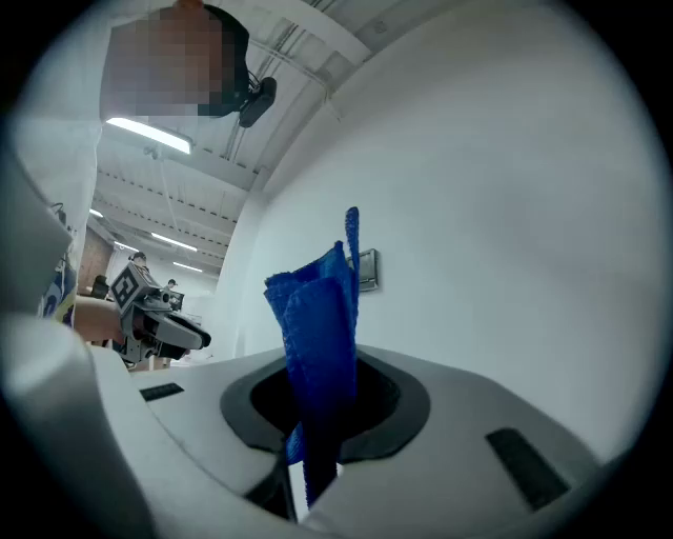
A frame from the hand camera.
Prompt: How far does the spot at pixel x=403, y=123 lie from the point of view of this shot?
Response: ~38.9 cm

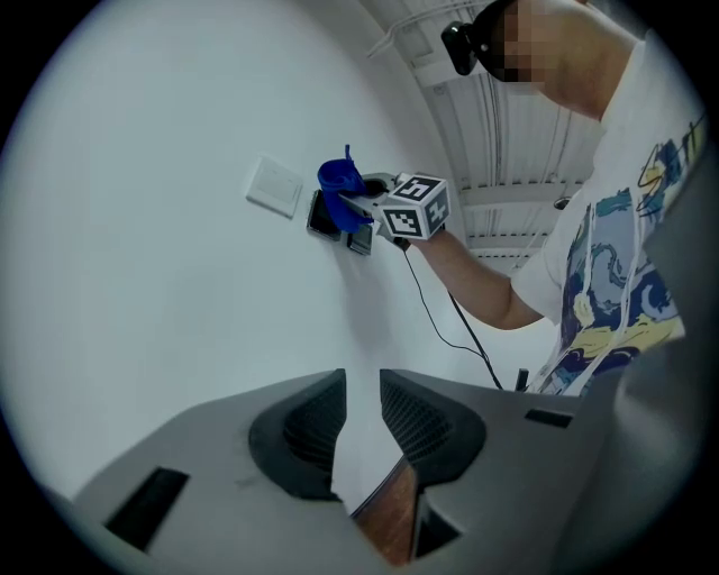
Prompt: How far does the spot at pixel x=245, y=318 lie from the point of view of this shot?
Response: ~23.3 cm

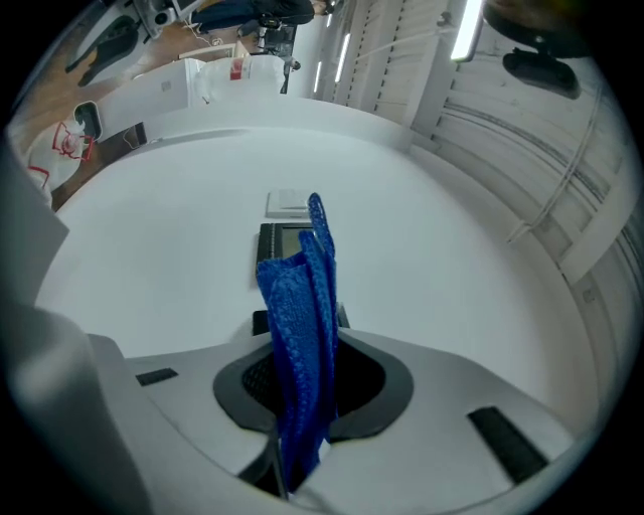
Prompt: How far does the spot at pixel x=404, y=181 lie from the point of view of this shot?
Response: ~55.3 cm

